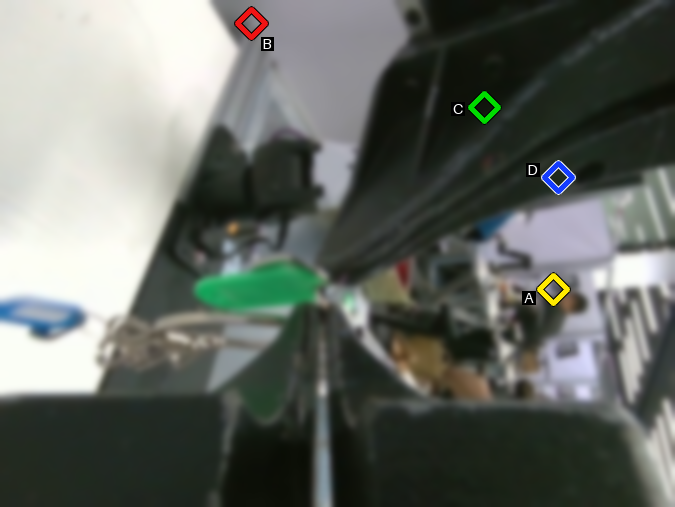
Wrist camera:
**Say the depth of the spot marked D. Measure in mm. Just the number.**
133

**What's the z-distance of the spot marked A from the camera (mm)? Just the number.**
3105

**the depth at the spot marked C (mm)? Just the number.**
147

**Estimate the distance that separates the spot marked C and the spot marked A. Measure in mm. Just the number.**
3290

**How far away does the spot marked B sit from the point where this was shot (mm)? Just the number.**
668

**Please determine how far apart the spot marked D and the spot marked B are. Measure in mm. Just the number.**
649

